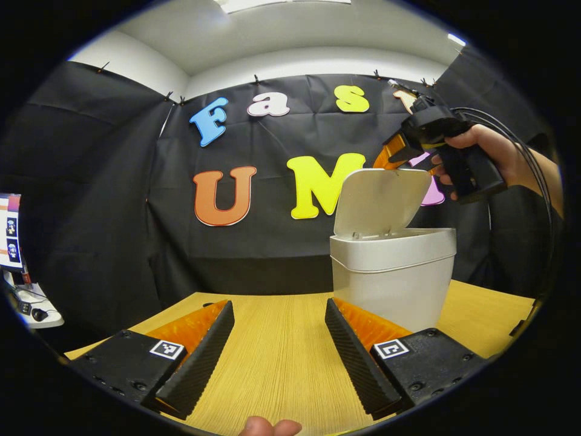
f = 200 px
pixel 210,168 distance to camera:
0.805 m.
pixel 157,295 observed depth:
0.687 m.
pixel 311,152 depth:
0.786 m.
